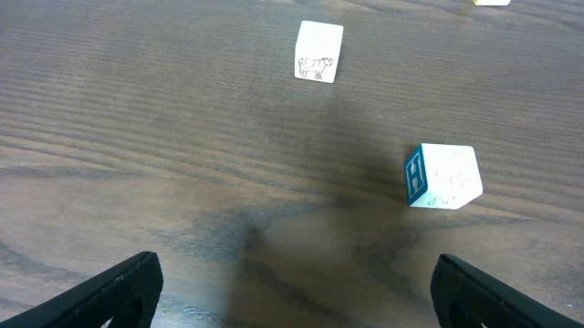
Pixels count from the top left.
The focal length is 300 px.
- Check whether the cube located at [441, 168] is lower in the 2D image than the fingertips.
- Nope.
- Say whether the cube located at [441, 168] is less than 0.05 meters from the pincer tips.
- Nope.
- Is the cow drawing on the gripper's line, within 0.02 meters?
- Nope.
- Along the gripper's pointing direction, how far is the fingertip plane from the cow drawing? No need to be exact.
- Moving straight along its axis, the tool tip reaches the level of the cow drawing after 0.15 meters.
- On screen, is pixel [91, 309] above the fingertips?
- Nope.
